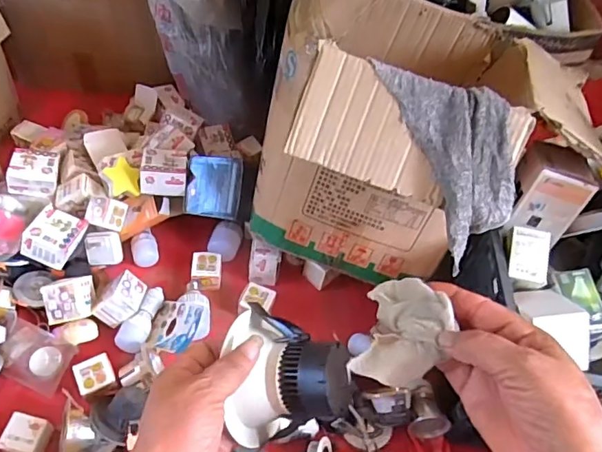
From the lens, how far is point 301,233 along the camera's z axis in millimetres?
841

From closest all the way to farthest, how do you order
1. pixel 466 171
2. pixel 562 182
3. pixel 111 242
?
pixel 466 171 < pixel 562 182 < pixel 111 242

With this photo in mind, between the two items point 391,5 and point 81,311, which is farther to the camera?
point 391,5

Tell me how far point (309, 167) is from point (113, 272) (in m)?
0.450

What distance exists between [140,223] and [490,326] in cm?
74.5

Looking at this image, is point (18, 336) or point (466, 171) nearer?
point (466, 171)

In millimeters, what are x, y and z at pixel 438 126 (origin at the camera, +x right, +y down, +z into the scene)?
(175, -127, 656)

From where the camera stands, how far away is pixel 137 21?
118.4 centimetres

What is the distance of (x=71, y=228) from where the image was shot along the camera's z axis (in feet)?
2.861

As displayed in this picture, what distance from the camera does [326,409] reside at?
0.339 meters

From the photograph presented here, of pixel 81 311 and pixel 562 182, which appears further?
pixel 81 311

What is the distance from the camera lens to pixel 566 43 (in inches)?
52.23

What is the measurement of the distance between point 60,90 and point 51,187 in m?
0.407

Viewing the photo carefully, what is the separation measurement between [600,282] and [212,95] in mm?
818

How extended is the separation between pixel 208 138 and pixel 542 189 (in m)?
0.693

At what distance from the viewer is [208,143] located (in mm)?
1130

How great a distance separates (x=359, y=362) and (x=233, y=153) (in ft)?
2.877

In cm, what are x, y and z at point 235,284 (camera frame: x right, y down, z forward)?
(-12.9, 11.4, 98.2)

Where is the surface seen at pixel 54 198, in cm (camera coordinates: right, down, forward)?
(-47.1, -5.3, 93.4)

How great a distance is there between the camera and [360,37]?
1.104 m

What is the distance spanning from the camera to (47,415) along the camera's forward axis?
77.5 centimetres

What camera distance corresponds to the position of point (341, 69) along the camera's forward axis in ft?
2.160

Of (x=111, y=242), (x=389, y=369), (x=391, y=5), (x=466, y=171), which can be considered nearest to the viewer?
(x=389, y=369)
